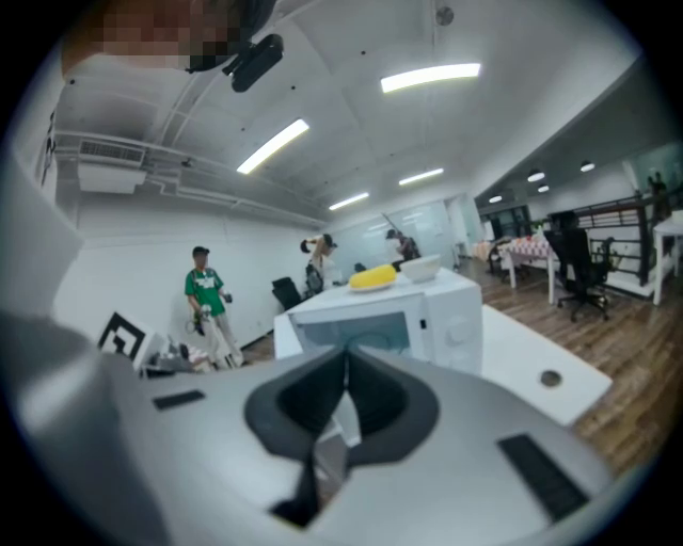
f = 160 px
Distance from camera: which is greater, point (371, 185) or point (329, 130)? point (371, 185)
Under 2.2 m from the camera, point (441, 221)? no
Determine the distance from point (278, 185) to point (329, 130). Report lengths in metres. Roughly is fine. 1.5 m
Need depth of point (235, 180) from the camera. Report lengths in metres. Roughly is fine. 2.9 m
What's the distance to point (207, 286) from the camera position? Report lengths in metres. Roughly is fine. 1.8 m
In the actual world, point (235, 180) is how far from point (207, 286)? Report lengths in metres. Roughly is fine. 2.5 m
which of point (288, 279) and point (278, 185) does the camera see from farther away point (288, 279)
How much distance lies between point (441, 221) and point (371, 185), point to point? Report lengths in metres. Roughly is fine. 2.7 m
